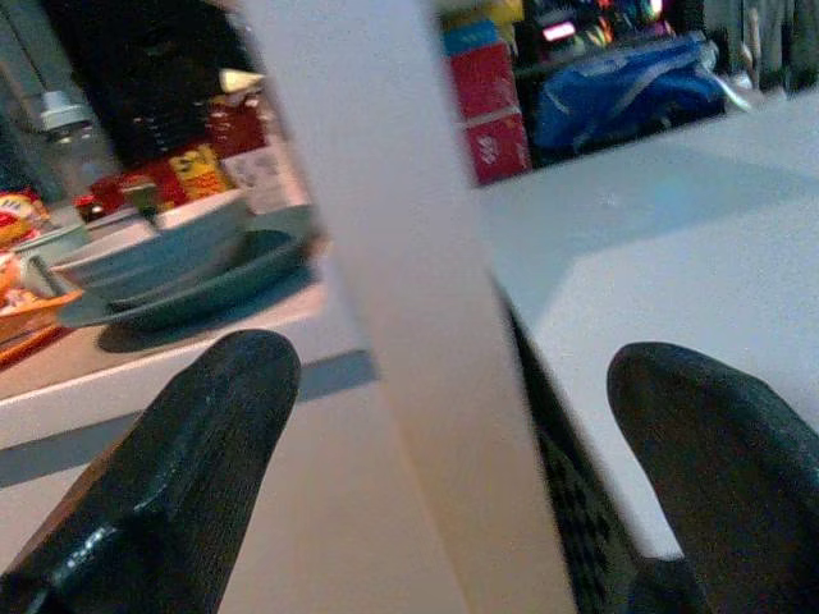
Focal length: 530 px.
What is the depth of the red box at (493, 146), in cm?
84.2
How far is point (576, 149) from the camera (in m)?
0.92
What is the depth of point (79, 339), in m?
0.42
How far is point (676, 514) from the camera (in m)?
0.08
